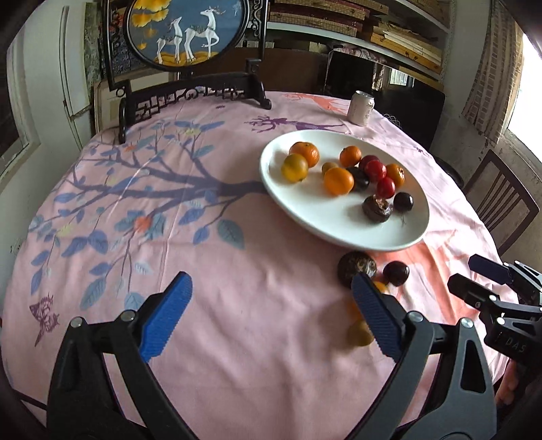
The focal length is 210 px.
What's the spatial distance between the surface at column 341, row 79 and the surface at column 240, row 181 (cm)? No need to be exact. Just about 110 cm.
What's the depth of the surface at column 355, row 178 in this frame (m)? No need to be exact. About 0.27 m from the camera.
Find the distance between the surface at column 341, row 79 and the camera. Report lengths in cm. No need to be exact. The camera is 97 cm from the surface at column 341, row 79.
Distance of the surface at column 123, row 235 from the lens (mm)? 202 mm, roughly.
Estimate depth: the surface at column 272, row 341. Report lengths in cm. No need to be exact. 15 cm or so.
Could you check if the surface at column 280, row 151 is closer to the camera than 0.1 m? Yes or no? no
